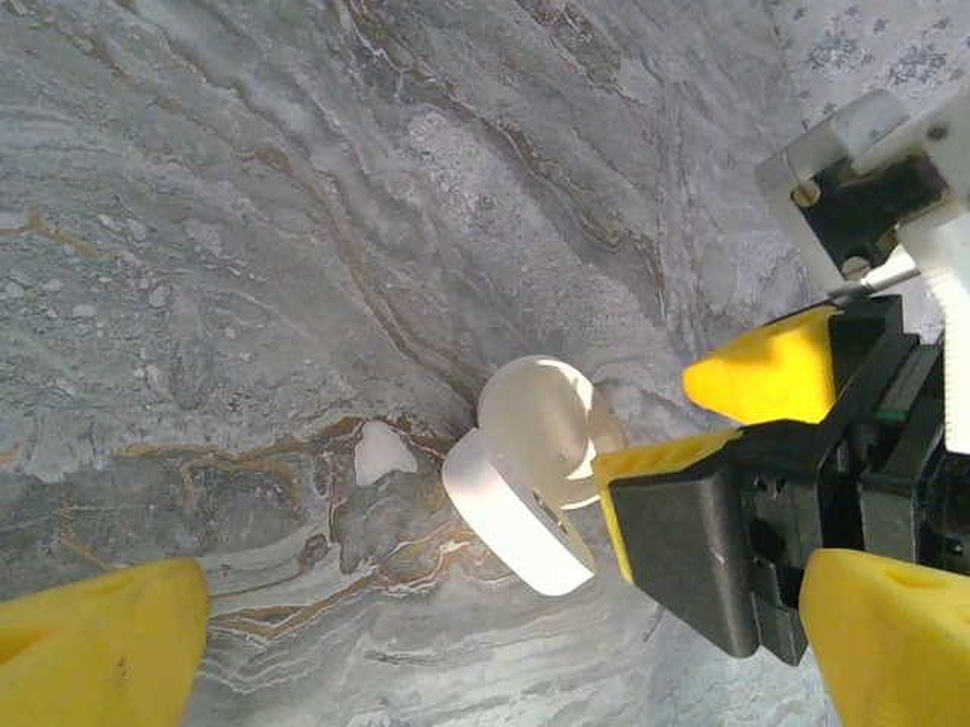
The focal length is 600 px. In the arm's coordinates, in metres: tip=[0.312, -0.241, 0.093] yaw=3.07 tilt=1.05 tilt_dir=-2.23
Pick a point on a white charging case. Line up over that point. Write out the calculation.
White charging case: at (496, 492)
Where the gripper would land: (280, 585)
Error right in the picture ≈ 0.045 m
Error up in the picture ≈ 0.024 m
Picture right, in the arm's axes = (cos(yaw), sin(yaw)) = (cos(3.07), sin(3.07)) = (-0.997, 0.072)
Picture up, in the arm's axes = (-sin(yaw), cos(yaw)) = (-0.072, -0.997)
Move = error right × picture right + error up × picture up = 0.045 × (-0.997, 0.072) + 0.024 × (-0.072, -0.997) = (-0.047, -0.021) m
New position = tip + move = (0.312, -0.241) + (-0.047, -0.021) = (0.265, -0.262) m
Length of the move = √((-0.047)² + (-0.021)²) = 0.051 m
Lined up before moving (within 0.02 m)? 0.051 ≥ 0.02, so no
